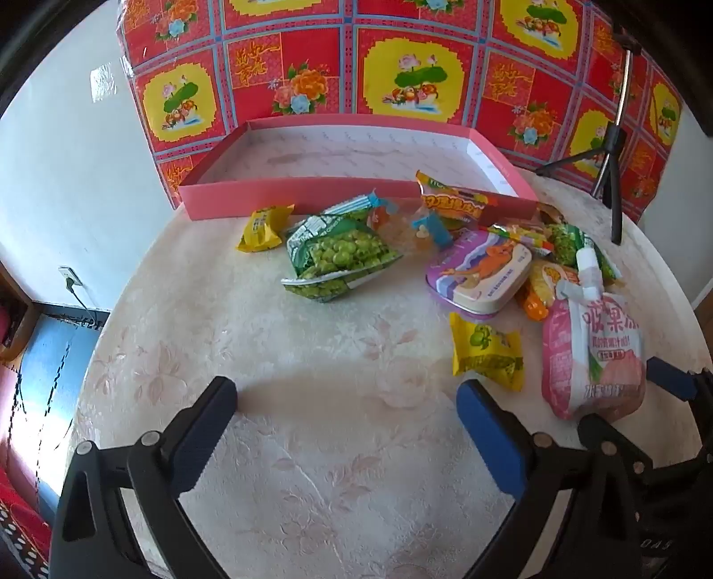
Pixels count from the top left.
For this image, determine the depth of the spot at pixel (403, 203). (Unit: m)
0.171
How far does the camera sit from the spot at pixel (409, 150)? (Unit: m)
0.267
Measure the spot at pixel (409, 150) to the spot at pixel (398, 138), straight line. (Unit: m)
0.030
The spot at pixel (137, 225) vs the spot at pixel (441, 240): is the first one farther from the camera? True or false?
True
Pick the farther one: the spot at pixel (398, 138) or the spot at pixel (447, 250).
spot at pixel (398, 138)
What depth would a depth sensor at the camera report for the spot at pixel (491, 177)? (Unit: m)
0.232
